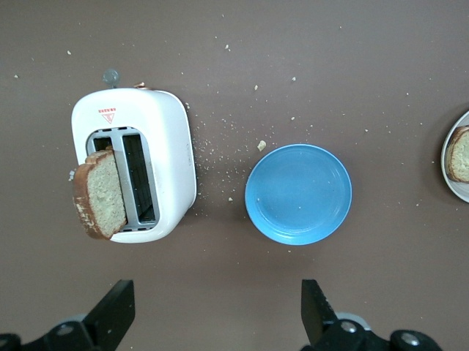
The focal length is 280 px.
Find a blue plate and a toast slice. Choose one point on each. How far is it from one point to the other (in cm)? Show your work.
Blue plate: pixel (298, 188), depth: about 54.5 cm
Toast slice: pixel (98, 200), depth: about 34.6 cm
Offset in the image plane: about 28.8 cm
Depth offset = 54.5 - 34.6 = 19.9 cm
Total distance = sqrt(offset in the image plane^2 + depth offset^2) = sqrt(28.8^2 + 19.9^2) = 35.0 cm
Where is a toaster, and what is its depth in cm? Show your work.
Location: (141, 121)
Opposite edges: (123, 88), (149, 241)
Span in the image = sqrt((149 - 123)^2 + (241 - 88)^2) = 155 px
Physical span: about 21.5 cm
Distance = focal length * physical span / span in the image = 280 * 21.5 / 155 = 38.8 cm
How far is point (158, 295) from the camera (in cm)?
62.7
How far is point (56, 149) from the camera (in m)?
0.557
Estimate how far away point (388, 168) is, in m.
0.534
